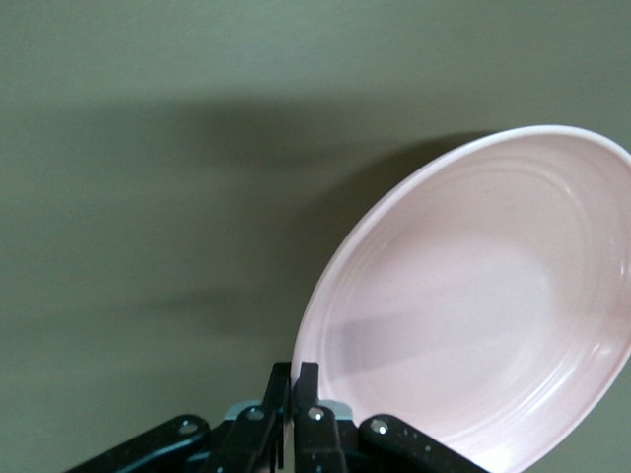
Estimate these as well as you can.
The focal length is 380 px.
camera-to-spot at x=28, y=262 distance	18cm.
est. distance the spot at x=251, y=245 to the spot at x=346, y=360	7cm.
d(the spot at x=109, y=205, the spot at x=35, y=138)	4cm.
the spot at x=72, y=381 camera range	21cm.
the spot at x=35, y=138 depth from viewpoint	16cm.
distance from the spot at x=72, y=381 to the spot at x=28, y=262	8cm.
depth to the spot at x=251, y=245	19cm.
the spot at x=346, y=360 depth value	17cm.
